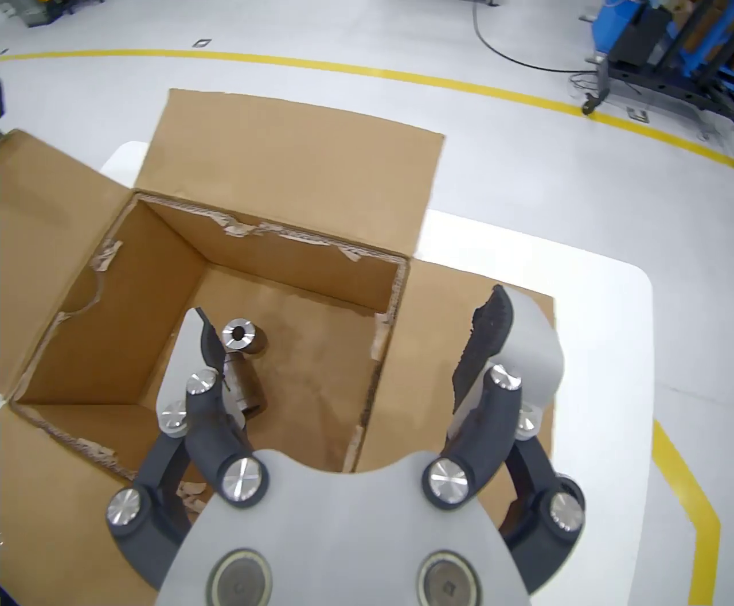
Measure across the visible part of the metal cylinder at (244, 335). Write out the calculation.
Physical size ≈ 3.7 cm
Edge pixels: (241, 351), (248, 320)
Size in pixels = √((248 − 241)² + (351 − 320)²) = 32 px
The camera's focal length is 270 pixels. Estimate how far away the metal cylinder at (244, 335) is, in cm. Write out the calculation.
Distance = focal length × physical size ÷ size in pixels = 270 × 3.7 ÷ 32 = 31.2 cm
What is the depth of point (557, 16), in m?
1.843
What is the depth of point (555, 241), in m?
1.101
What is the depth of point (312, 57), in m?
1.750
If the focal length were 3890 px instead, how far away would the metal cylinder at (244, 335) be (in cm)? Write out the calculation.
Distance = focal length × physical size ÷ size in pixels = 3890 × 3.7 ÷ 32 = 449.8 cm
